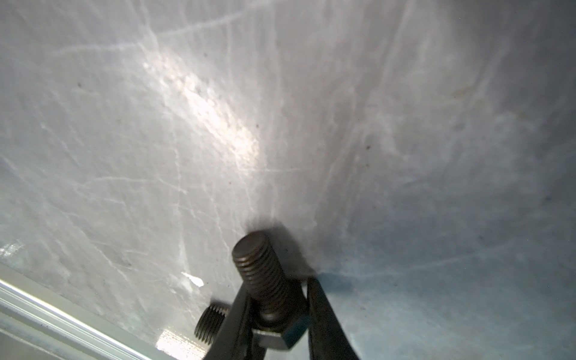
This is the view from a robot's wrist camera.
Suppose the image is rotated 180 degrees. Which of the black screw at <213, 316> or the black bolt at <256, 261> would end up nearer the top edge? The black screw
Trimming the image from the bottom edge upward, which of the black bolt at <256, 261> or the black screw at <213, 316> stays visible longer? The black bolt
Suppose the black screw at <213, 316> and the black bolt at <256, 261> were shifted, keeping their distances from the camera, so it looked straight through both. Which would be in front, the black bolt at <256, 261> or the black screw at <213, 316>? The black bolt
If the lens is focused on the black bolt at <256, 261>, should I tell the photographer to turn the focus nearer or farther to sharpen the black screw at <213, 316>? Farther
